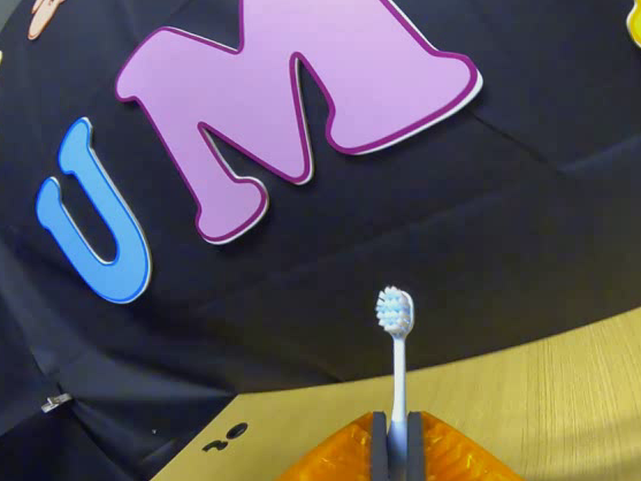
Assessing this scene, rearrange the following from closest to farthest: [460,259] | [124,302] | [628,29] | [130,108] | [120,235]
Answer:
[628,29]
[460,259]
[130,108]
[120,235]
[124,302]

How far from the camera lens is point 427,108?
0.277 meters

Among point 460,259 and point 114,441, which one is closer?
point 460,259

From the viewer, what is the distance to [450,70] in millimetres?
255

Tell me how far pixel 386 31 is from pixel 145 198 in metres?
0.352

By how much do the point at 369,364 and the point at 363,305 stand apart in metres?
0.131

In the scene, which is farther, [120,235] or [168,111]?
[120,235]

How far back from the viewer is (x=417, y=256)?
0.354 metres

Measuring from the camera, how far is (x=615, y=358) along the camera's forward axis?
0.859ft

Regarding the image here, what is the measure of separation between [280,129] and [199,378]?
1.928ft

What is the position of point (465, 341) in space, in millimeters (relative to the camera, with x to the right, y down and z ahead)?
(170, 138, 403)

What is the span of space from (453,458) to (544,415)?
10.30 inches

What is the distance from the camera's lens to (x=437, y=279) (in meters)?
0.360

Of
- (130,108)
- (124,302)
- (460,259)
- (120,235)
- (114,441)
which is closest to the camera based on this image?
(460,259)

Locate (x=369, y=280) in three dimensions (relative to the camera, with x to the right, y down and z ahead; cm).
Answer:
(5.2, 4.8, 38.9)

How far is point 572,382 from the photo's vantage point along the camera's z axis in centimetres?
27.7

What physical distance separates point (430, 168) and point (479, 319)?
0.204 metres

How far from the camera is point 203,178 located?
1.274ft

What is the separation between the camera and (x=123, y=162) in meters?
0.424

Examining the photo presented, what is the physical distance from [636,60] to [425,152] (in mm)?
215

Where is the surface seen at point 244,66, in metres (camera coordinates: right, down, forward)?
(-0.080, -0.187, 0.314)

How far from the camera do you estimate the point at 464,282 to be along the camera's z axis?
0.352 metres

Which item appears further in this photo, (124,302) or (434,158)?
(124,302)
